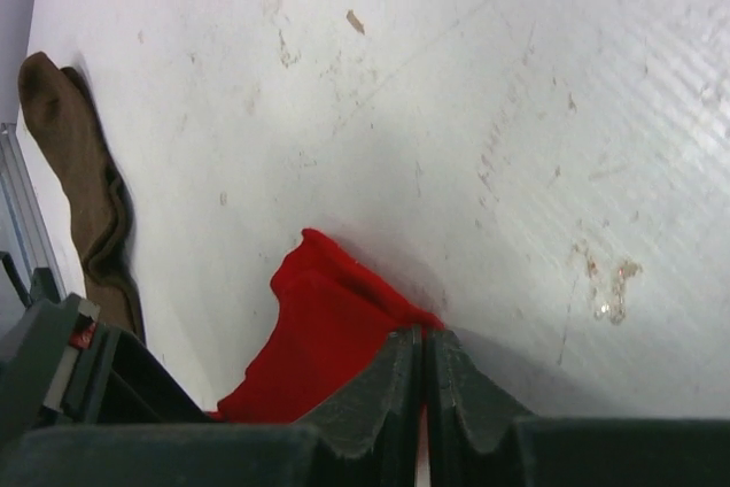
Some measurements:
Compared to the brown fabric at (55, 98), is the red sock at (343, 309) more to the left or to the right in this photo?
=> right
With the red sock at (343, 309) as the destination, does the brown fabric at (55, 98) travel closer to the camera or farther from the camera?
=> closer
Considering only the vertical axis of the image, is the brown fabric at (55, 98) down or up from the red sock at (343, 309)?
=> up
